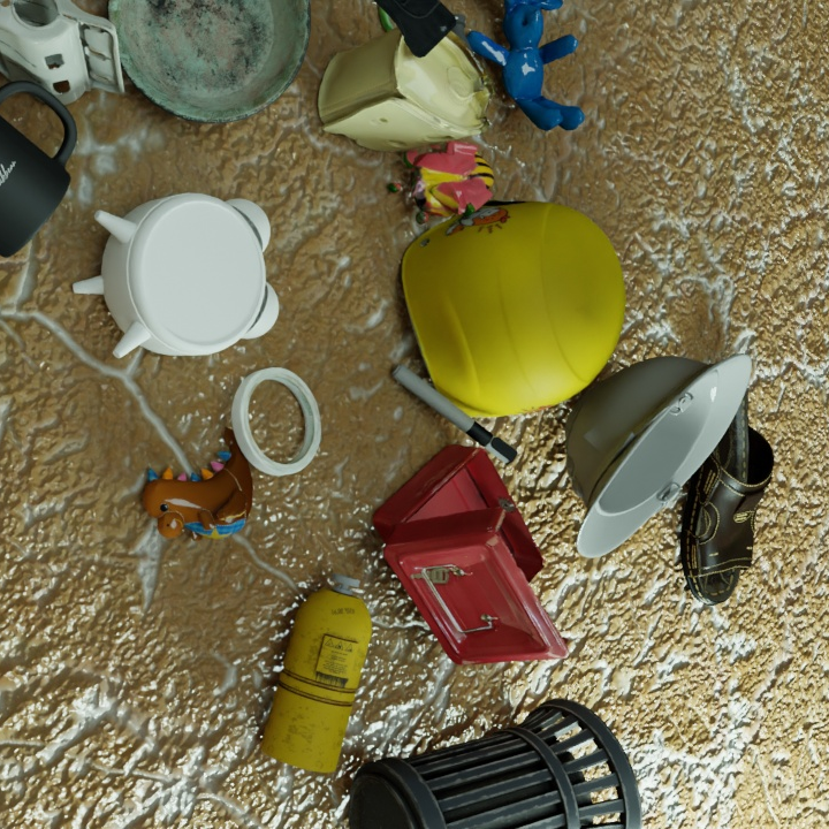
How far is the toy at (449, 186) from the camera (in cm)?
97.6
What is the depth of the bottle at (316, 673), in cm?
93.1
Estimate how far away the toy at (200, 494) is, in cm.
87.8
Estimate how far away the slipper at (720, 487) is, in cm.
119.5
